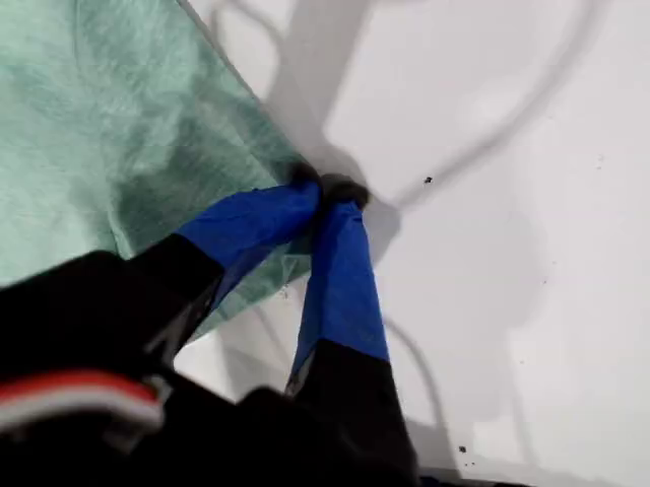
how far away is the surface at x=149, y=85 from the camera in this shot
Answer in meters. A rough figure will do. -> About 0.17 m.
